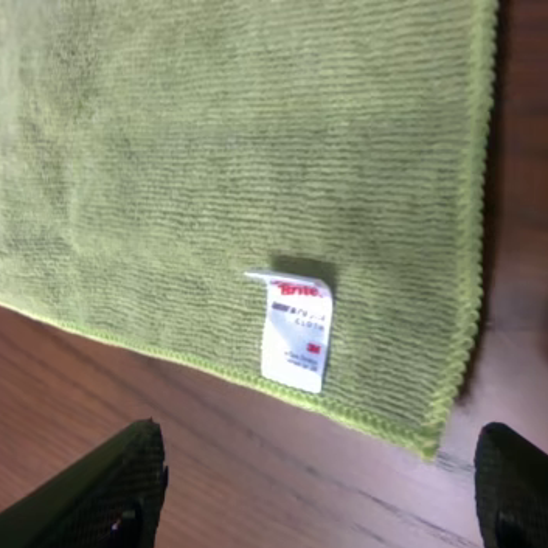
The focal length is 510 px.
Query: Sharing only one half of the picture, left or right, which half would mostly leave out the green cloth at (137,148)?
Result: right
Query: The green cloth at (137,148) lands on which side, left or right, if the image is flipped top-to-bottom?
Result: left
